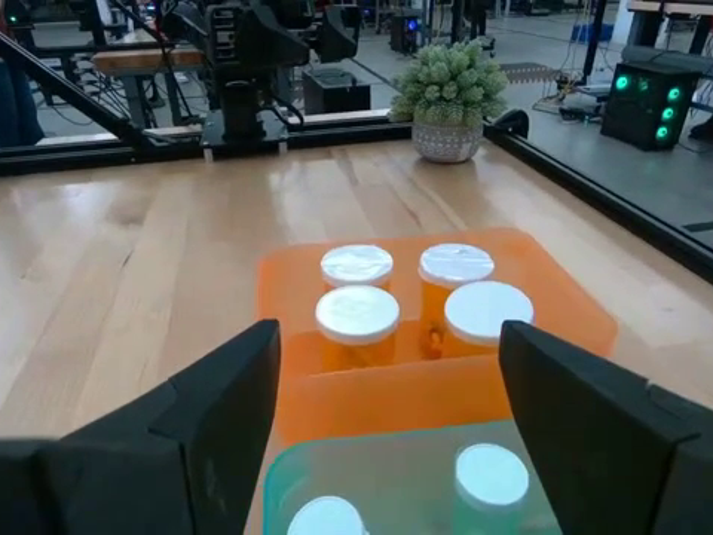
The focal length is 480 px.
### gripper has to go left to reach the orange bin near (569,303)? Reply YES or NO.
NO

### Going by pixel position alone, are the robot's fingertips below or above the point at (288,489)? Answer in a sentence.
In the picture, the robot's fingertips are above the point at (288,489).

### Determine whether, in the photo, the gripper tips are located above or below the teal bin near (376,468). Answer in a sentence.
In the photo, the gripper tips are above the teal bin near (376,468).

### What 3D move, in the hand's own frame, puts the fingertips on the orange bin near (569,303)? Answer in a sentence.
It's 11.5 cm right, 5.7 cm down and 14.9 cm forward.

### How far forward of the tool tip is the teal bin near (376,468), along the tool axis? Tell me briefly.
4.9 cm.

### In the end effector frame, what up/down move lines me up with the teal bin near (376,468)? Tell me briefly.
Around 8.0 cm down, I think.

